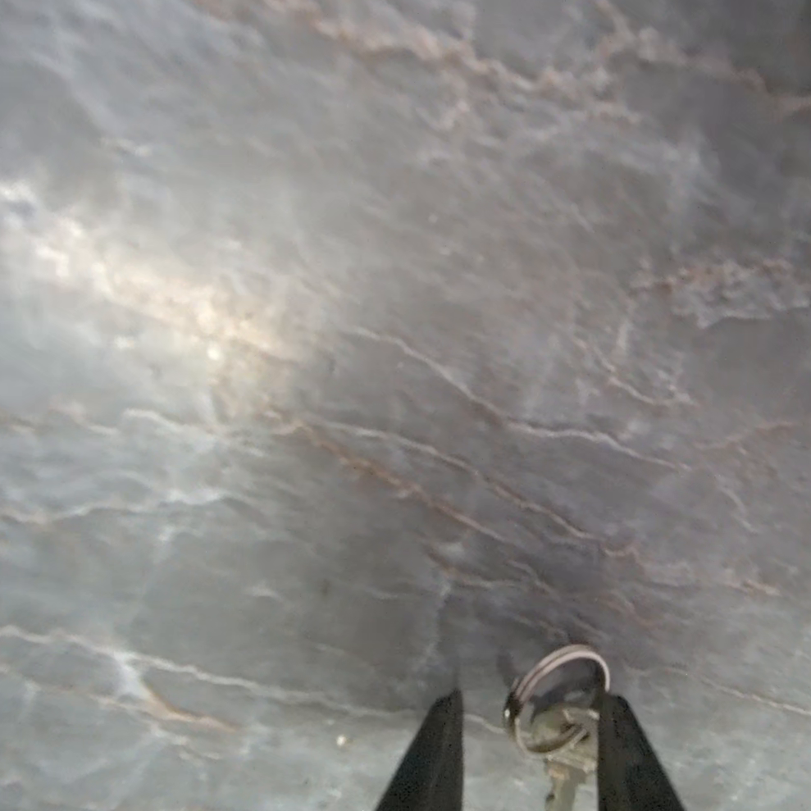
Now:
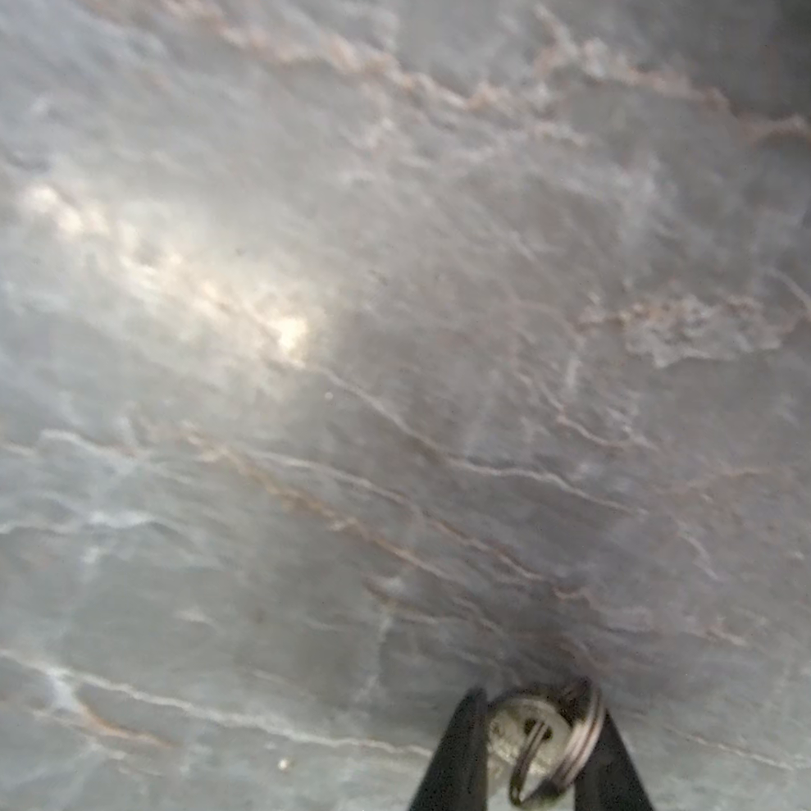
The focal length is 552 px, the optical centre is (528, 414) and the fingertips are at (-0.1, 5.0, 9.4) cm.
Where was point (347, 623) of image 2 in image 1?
[408, 591]
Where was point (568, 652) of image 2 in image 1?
[615, 610]
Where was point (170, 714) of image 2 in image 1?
[233, 694]
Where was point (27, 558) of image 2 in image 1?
[103, 539]
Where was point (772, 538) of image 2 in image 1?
[802, 488]
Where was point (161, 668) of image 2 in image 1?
[226, 647]
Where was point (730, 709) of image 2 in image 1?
[764, 659]
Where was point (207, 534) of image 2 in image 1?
[279, 507]
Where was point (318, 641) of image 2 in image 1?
[380, 611]
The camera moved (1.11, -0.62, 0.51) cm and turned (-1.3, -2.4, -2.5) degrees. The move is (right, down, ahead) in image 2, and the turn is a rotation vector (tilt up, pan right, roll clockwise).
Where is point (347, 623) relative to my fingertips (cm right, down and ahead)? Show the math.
Match in image 1: (408, 591)
Lens distortion: small
With the camera's turn undone = (408, 591) rotated by (1.3, 2.4, 2.5) degrees = (426, 571)
Shift in x = 426 − 347 = 79 px
Pixels from centre = 426 − 528 = -102 px
Depth = (focal length × move right − pixels from centre × move ahead) / shift = (552 × 1.11 − (-102) × 0.51) / 79 = (612.72 − (-52.02)) / 79 = 664.74 / 79 = 8.4 cm
Right of the camera ≈ -2.8 cm
Down from the camera ≈ 3.0 cm
From the fingertips = (right, down, depth) − fingertips = (-2.8, 3.0, 8.4) − (-0.1, 5.0, 9.4) = (-2.7, -2.0, -1.0) cm
Between the fingers? no
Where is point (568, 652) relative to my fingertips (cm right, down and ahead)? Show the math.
Match in image 1: (615, 610)
Lens distortion: small
With the camera's turn undone = (615, 610) rotated by (1.3, 2.4, 2.5) degrees = (630, 601)
Shift in x = 630 − 568 = 62 px
Pixels from centre = 630 − 528 = 102 px
Depth = (focal length × move right − pixels from centre × move ahead) / shift = (552 × 1.11 − 102 × 0.51) / 62 = (612.72 − 52.02) / 62 = 560.7 / 62 = 9.0 cm
Right of the camera ≈ 0.7 cm
Down from the camera ≈ 3.7 cm
From the fingertips = (right, down, depth) − fingertips = (0.7, 3.7, 9.0) − (-0.1, 5.0, 9.4) = (0.8, -1.3, -0.4) cm
Between the fingers? maybe
